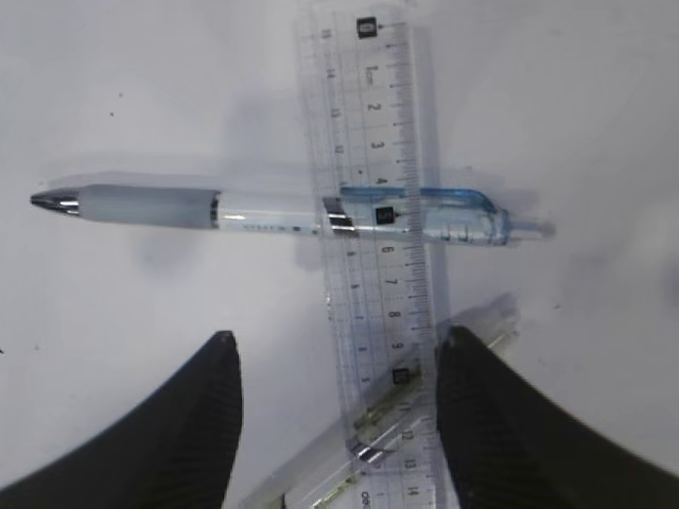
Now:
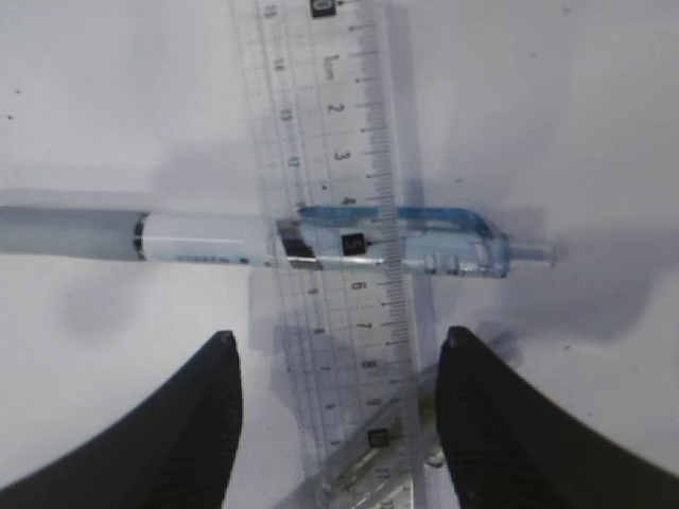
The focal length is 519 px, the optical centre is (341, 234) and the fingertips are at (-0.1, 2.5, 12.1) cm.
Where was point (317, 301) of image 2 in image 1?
[354, 262]
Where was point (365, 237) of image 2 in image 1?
[394, 209]
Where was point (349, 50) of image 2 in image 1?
[386, 62]
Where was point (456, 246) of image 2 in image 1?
[467, 219]
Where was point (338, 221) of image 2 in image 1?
[372, 198]
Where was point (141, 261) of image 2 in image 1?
[214, 229]
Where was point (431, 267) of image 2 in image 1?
[446, 235]
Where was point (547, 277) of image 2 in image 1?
[540, 245]
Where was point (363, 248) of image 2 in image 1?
[392, 219]
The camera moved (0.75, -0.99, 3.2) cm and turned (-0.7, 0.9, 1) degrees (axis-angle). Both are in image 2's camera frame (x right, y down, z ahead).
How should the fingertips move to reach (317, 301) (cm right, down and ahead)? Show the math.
Same point in image 1: (354, 262)
Lens distortion: small
Without the rotation = (354, 262) rotated by (0.7, -0.9, -1) degrees = (346, 255)
Parallax in y = 255 − 301 = -46 px
Pixels from centre = 255 − 234 = 21 px
Depth = (focal length × move down − pixels from centre × move ahead) ÷ parallax = (519 × (-0.99) − 21 × 3.2) ÷ (-46) = (-513.81 − 67.2) ÷ (-46) = -581.01 ÷ (-46) = 12.6 cm
Right of the camera = (x − centre x) × depth ÷ focal length = (317 − 341) × 12.6 ÷ 519 = -0.6 cm
Down from the camera = (y − centre y) × depth ÷ focal length = (301 − 234) × 12.6 ÷ 519 = 1.6 cm
From the fingertips = (right, down, depth) − fingertips = (-0.6, 1.6, 12.6) − (-0.1, 2.5, 12.1) = (-0.5, -0.9, 0.5) cm
Would the fingertips close on that exact spot? maybe
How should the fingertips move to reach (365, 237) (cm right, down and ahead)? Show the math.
Same point in image 1: (394, 209)
Lens distortion: small
Without the rotation = (394, 209) rotated by (0.7, -0.9, -1) degrees = (385, 202)
Parallax in y = 202 − 237 = -35 px
Pixels from centre = 202 − 234 = -32 px
Depth = (focal length × move down − pixels from centre × move ahead) ÷ parallax = (519 × (-0.99) − (-32) × 3.2) ÷ (-35) = (-513.81 − (-102.4)) ÷ (-35) = -411.41 ÷ (-35) = 11.8 cm
Right of the camera = (x − centre x) × depth ÷ focal length = (365 − 341) × 11.8 ÷ 519 = 0.5 cm
Down from the camera = (y − centre y) × depth ÷ focal length = (237 − 234) × 11.8 ÷ 519 = 0.1 cm
From the fingertips = (right, down, depth) − fingertips = (0.5, 0.1, 11.8) − (-0.1, 2.5, 12.1) = (0.6, -2.4, -0.3) cm
Would the fingertips close on that exact spot? no
